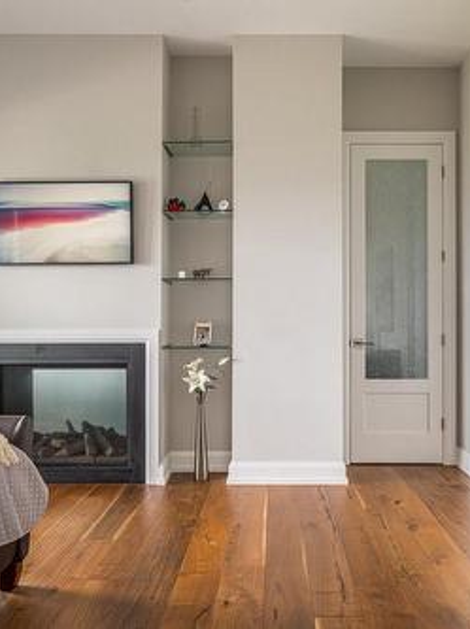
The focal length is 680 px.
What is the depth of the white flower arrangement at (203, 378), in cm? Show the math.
Endpoints: (183, 365), (229, 365)
Real size ≈ 29.9 cm
Size in pixels = 229 − 183 = 46 px
Depth = focal length × real size ÷ size in pixels = 680 × 29.9 ÷ 46 = 442.0 cm
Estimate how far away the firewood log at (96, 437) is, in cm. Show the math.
Endpoints: (87, 421), (97, 457)
Real size ≈ 24.4 cm
Size in pixels = √((97 − 87)² + (457 − 421)²) = 37 px
Depth = focal length × real size ÷ size in pixels = 680 × 24.4 ÷ 37 = 448.4 cm
